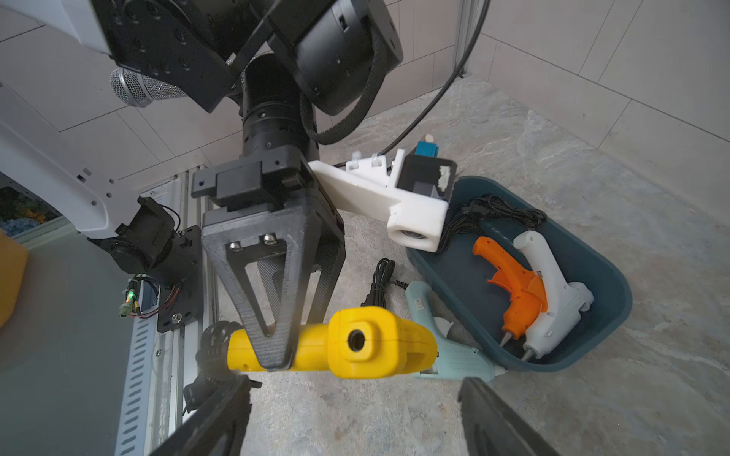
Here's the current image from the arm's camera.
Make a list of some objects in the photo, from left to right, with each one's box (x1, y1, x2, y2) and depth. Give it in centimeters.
- light teal glue gun: [405, 281, 506, 382]; 30.1 cm
- dark blue plastic bin: [408, 176, 632, 372]; 37.8 cm
- orange glue gun: [473, 237, 548, 347]; 31.9 cm
- white glue gun: [513, 231, 594, 361]; 29.1 cm

